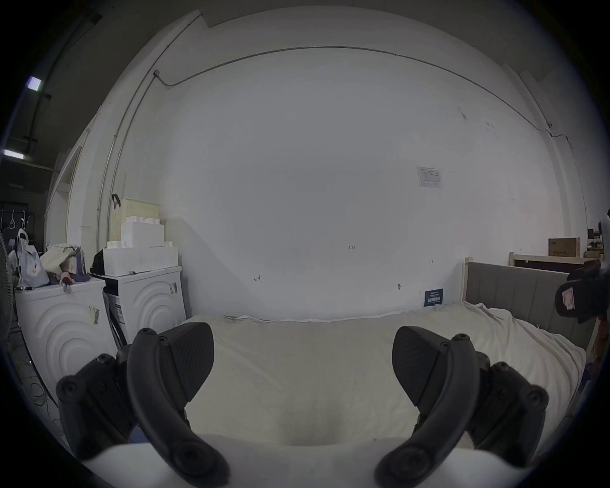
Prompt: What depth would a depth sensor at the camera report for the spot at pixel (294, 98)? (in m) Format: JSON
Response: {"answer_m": 1.198}

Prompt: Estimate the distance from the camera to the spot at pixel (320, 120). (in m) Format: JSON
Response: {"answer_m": 1.181}

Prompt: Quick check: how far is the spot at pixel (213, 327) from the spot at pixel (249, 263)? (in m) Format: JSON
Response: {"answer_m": 0.500}

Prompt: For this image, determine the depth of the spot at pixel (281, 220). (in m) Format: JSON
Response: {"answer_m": 1.198}

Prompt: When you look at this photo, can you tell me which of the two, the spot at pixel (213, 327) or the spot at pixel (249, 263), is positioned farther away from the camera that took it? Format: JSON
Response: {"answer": "spot at pixel (249, 263)"}

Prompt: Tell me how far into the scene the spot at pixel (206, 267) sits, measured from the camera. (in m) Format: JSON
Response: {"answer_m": 1.244}

